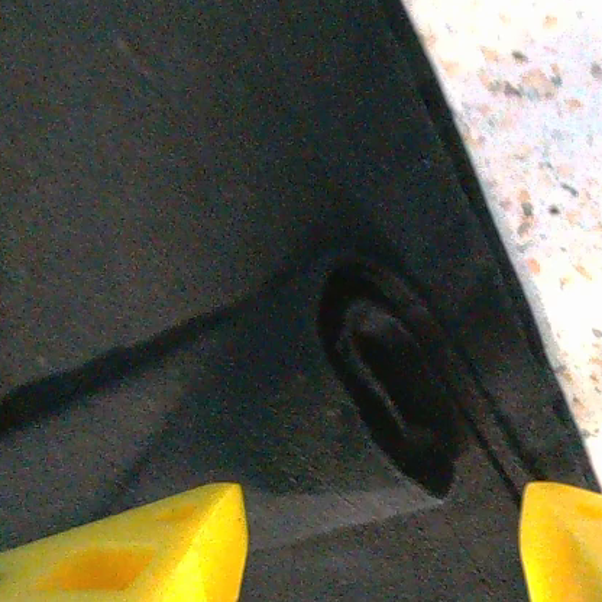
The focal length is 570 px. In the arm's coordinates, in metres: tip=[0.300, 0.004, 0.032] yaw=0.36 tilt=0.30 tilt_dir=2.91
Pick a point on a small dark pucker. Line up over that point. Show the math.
Small dark pucker: at (394, 384)
Going straight down, the gripper lands at: (404, 453)
Error right in the image ≈ -0.003 m
Error up in the image ≈ 0.013 m
Image right, in the arm's axes = (cos(yaw), sin(yaw)) = (cos(0.36), sin(0.36)) = (0.936, 0.352)
Image up, in the arm's axes = (-sin(yaw), cos(yaw)) = (-0.352, 0.936)
Move = error right · image right + error up · image up = -0.003 · (0.936, 0.352) + 0.013 · (-0.352, 0.936) = (-0.007, 0.011) m
Goal = tip + move = (0.300, 0.004) + (-0.007, 0.011) = (0.293, 0.015) m
Length of the move = √((-0.007)² + 0.011²) = 0.013 m
Lined up to begin with (within 0.02 m)? 0.013 < 0.02, so yes
